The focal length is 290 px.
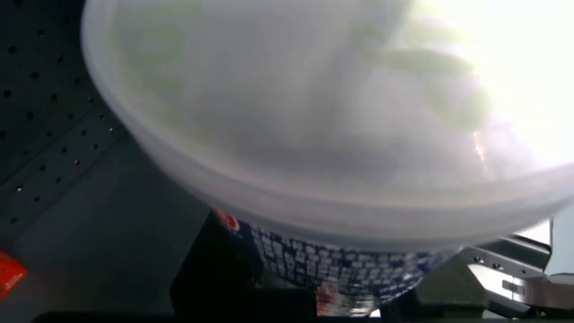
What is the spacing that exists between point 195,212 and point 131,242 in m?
0.065

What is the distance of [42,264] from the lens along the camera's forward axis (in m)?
0.268

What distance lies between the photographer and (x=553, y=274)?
37.8 centimetres

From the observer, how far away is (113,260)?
274mm

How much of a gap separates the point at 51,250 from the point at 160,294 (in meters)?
0.116

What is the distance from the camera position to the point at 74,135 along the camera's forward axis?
0.309m

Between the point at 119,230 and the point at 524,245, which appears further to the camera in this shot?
the point at 524,245

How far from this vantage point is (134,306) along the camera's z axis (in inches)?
10.03

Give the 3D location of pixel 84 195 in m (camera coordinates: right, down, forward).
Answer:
(-0.214, 0.032, 0.312)

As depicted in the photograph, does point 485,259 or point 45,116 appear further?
point 485,259

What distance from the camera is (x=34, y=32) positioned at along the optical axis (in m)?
0.244

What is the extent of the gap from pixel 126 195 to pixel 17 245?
0.101 meters

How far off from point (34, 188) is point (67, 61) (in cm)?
13.0

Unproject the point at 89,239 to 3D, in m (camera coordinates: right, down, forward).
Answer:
(-0.191, 0.072, 0.284)

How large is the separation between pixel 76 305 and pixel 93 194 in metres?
0.111

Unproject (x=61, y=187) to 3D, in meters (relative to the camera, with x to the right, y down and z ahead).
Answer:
(-0.241, 0.023, 0.315)

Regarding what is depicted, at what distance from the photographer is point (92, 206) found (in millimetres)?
303

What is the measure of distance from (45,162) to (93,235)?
3.48 inches

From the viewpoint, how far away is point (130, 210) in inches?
11.98

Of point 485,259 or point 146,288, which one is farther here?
point 485,259

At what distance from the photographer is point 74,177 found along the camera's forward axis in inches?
12.78
